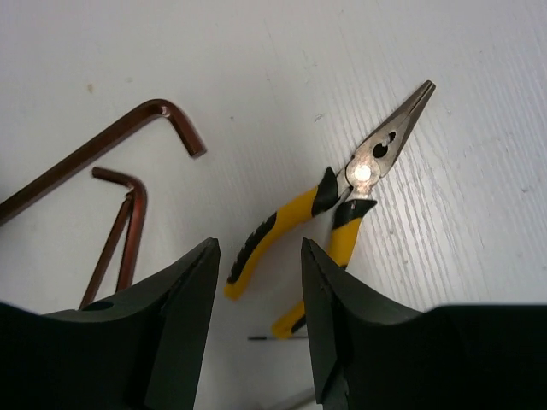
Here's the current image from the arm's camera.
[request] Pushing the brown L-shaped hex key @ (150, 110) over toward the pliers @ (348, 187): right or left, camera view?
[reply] right
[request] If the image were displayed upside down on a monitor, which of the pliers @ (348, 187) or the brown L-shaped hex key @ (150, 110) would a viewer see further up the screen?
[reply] the pliers
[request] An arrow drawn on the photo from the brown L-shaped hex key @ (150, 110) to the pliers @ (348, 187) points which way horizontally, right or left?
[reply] right
